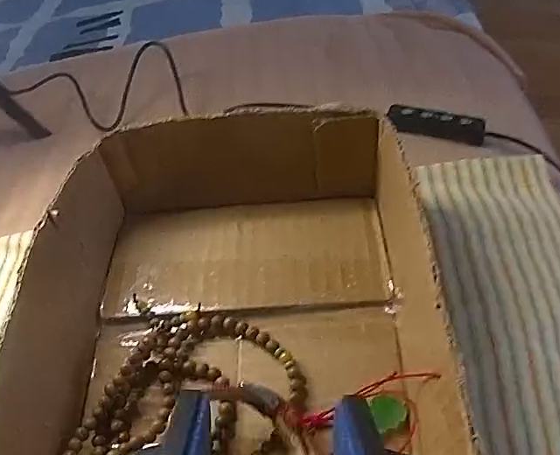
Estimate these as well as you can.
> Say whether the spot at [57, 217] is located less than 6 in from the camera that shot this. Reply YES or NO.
NO
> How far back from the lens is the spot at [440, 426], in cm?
18.3 cm
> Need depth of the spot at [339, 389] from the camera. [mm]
236 mm
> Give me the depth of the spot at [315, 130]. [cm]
28.6 cm
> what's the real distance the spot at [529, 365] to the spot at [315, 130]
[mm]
164 mm
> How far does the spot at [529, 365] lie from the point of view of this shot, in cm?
23.7 cm
